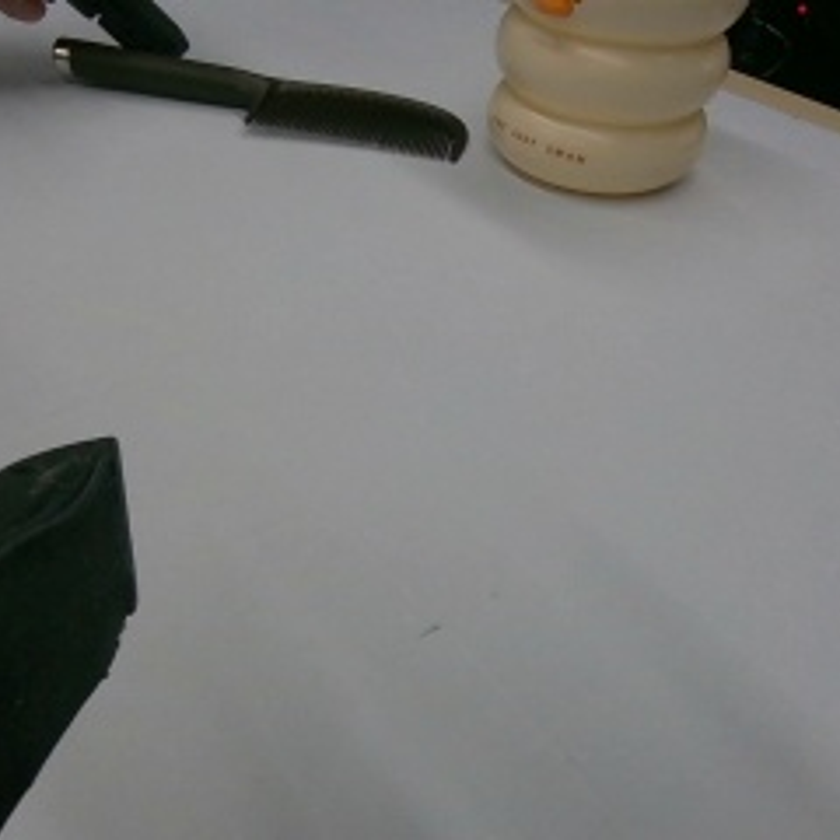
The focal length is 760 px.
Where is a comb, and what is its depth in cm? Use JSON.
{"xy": [355, 113], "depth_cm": 38.1}
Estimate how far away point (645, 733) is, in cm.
16.5
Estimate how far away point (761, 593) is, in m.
0.194
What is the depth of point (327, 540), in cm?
19.8
